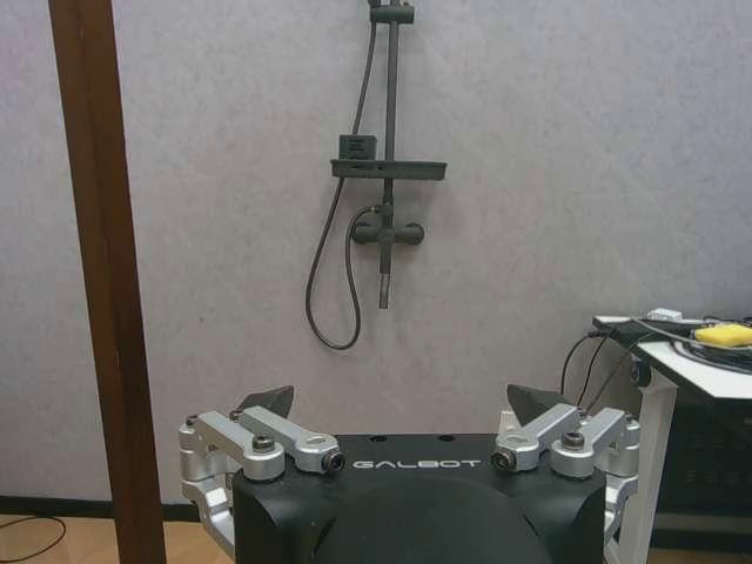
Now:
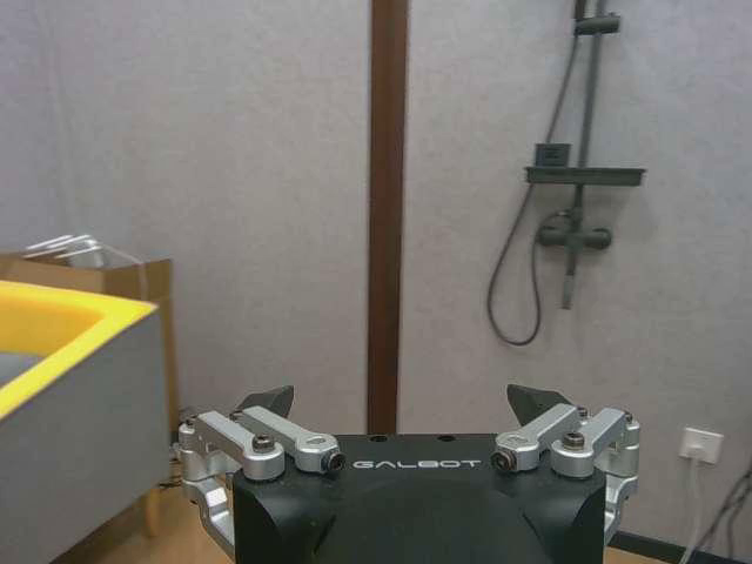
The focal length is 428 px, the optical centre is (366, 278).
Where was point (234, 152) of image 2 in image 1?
out of view
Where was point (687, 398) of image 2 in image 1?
[500, 385]
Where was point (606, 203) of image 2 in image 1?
[415, 198]
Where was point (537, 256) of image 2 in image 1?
[352, 254]
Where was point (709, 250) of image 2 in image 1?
[507, 243]
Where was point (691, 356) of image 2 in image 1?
[500, 345]
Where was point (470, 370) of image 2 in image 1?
[297, 381]
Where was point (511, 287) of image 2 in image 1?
[331, 289]
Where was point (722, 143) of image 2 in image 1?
[509, 140]
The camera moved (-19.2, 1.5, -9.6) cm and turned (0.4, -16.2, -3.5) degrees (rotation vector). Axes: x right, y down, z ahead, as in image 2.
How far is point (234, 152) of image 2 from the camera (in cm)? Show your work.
Match in image 1: out of view, so can't triangulate
Depth by eye ≈ 142.6 cm
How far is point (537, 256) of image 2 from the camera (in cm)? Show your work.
Match in image 1: (352, 254)
Lens distortion: small
Corrected for the turn = (352, 254) rotated by (-0.4, 16.2, 3.5) degrees = (477, 259)
Disparity in x = 477 - 537 = -60 px
Pixels from centre = 477 - 366 = 111 px
Depth = (focal length · move right - pixels from centre · move ahead) / disparity = (428 · (-19.2) - 111 · (-9.6)) / (-60) = (-8217.6 - (-1065.6)) / (-60) = -7152 / (-60) = 119.2 cm
